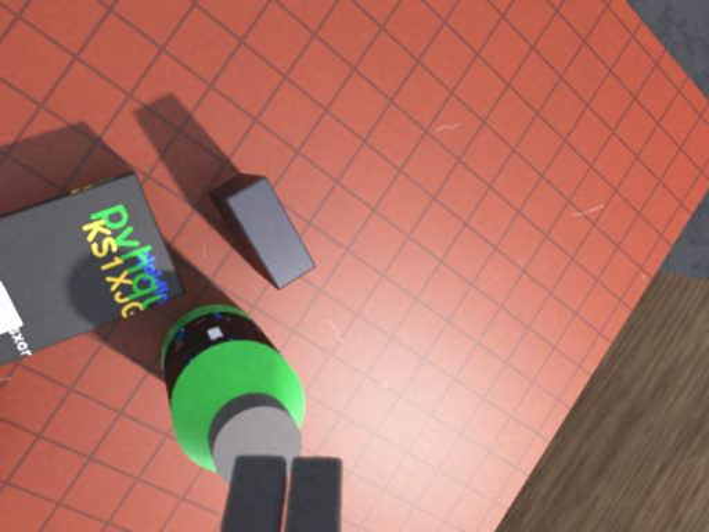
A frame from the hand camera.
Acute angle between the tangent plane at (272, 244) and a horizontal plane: 0°
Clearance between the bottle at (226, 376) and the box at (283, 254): 21 millimetres
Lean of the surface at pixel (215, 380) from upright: 30°
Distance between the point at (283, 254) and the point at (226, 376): 55 millimetres
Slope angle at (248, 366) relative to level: 60°
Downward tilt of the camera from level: 67°
